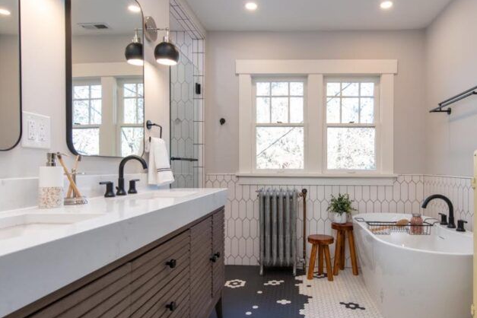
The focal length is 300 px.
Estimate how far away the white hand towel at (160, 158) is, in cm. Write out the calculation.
Edge pixels: (159, 137), (159, 186)
True size ≈ 32.8 cm
Size in the image = 186 − 137 = 49 px
Depth = focal length × true size ÷ size in the image = 300 × 32.8 ÷ 49 = 200.8 cm
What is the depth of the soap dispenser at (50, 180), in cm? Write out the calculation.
Edge pixels: (50, 152), (50, 207)
True size ≈ 21.6 cm
Size in the image = 207 − 152 = 55 px
Depth = focal length × true size ÷ size in the image = 300 × 21.6 ÷ 55 = 117.8 cm
